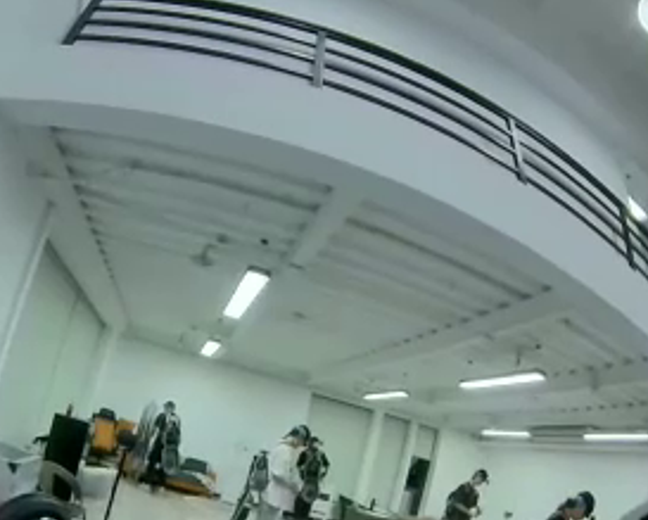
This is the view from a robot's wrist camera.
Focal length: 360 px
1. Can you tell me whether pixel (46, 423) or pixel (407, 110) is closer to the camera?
pixel (407, 110)
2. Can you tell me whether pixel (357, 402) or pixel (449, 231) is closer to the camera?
pixel (449, 231)
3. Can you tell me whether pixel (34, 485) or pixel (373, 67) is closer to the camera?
pixel (34, 485)
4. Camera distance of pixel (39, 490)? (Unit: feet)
5.2 feet
